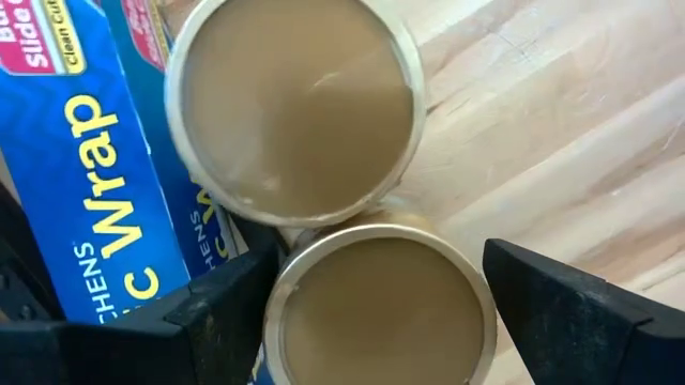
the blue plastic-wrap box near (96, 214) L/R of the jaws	left
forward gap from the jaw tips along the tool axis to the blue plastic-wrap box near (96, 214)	1.1 inches
